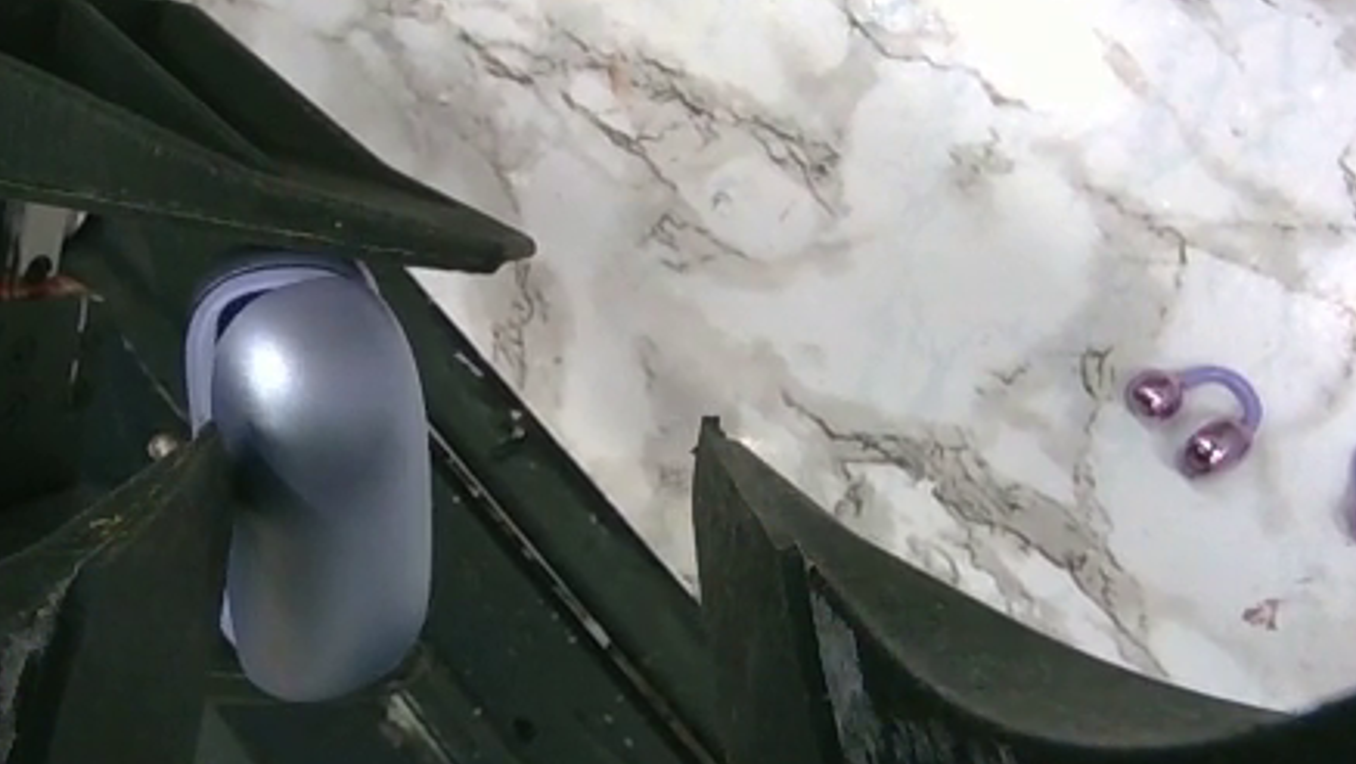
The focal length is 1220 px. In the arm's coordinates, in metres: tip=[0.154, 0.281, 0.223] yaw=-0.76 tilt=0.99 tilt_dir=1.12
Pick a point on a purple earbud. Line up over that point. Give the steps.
Purple earbud: pixel (1155, 395)
Where the gripper would land: (806, 406)
Error right in the image ≈ 0.086 m
Error up in the image ≈ 0.002 m
Image right, in the arm's axes = (cos(yaw), sin(yaw)) = (cos(-0.76), sin(-0.76)) = (0.725, -0.689)
Image up, in the arm's axes = (-sin(yaw), cos(yaw)) = (0.689, 0.725)
Move = error right · image right + error up · image up = 0.086 · (0.725, -0.689) + 0.002 · (0.689, 0.725) = (0.064, -0.058) m
New position = tip + move = (0.154, 0.281) + (0.064, -0.058) = (0.218, 0.223) m
Distance to move = √(0.064² + (-0.058)²) = 0.086 m
Lined up already (within 0.02 m)? 0.086 ≥ 0.02, so no
